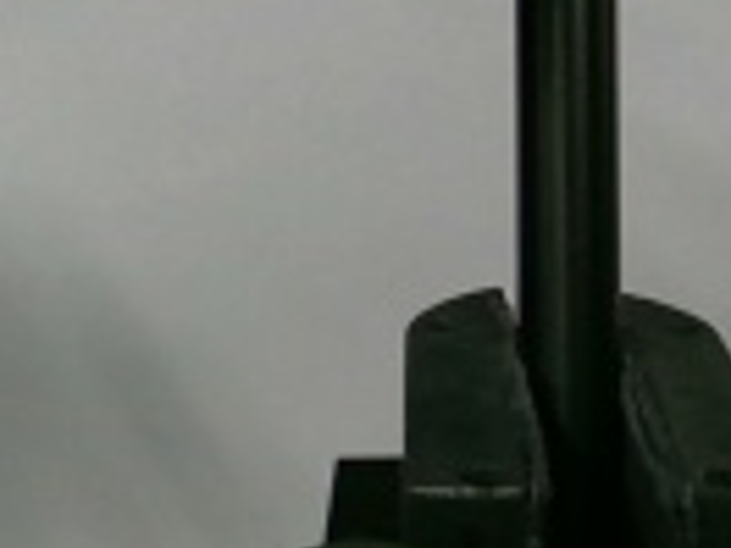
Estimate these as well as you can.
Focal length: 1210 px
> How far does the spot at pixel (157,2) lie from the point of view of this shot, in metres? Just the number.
0.423
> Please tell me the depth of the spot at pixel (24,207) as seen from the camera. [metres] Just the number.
0.334
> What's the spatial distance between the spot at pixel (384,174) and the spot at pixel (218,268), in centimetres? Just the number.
5.5
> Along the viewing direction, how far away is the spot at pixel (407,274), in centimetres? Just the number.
29.6
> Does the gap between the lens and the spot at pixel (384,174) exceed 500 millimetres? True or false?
False.
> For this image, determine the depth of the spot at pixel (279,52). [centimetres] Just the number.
38.9
